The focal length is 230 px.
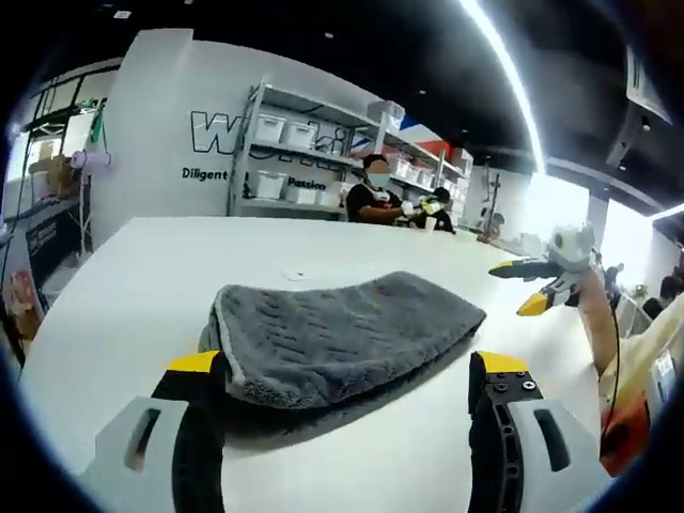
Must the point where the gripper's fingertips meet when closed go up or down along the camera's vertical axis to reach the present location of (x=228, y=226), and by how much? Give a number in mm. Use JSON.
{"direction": "up", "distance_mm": 155}

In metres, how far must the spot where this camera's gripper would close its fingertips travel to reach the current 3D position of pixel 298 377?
0.046

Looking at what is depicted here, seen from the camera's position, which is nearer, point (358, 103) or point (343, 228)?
point (343, 228)

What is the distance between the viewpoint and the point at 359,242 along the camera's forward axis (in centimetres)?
80.3

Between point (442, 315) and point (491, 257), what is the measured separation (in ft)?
3.477

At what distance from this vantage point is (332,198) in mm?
2468

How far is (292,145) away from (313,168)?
905 mm

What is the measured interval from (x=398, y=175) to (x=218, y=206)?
7.841 feet

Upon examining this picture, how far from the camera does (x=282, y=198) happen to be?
254.2 centimetres

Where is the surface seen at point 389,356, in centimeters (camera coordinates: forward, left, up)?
(19.1, -4.0, -9.1)

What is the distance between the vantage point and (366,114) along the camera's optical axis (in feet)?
9.639

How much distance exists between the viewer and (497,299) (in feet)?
1.544

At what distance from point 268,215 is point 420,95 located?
2.953 m

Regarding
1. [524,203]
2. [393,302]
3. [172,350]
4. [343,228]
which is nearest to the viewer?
[172,350]

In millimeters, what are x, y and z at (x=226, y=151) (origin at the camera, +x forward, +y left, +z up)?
(2030, 1309, 1150)

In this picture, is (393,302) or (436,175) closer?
(393,302)

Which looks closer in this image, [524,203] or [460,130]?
[460,130]

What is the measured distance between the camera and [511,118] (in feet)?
8.331

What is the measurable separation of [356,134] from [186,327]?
332.3cm

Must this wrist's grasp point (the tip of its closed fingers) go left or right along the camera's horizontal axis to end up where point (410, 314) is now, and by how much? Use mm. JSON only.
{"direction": "right", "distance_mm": 88}

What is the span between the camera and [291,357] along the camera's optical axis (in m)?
0.176

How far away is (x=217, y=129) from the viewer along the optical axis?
1873 millimetres

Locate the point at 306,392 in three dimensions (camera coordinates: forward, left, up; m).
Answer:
(0.129, 0.026, -0.090)

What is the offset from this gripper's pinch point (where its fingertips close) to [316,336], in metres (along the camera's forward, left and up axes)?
(0.089, 0.026, -0.028)

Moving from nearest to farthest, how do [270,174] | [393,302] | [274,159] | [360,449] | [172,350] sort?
[360,449] → [172,350] → [393,302] → [270,174] → [274,159]

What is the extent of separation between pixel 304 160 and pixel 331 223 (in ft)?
6.390

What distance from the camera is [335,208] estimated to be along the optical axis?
2.390 meters
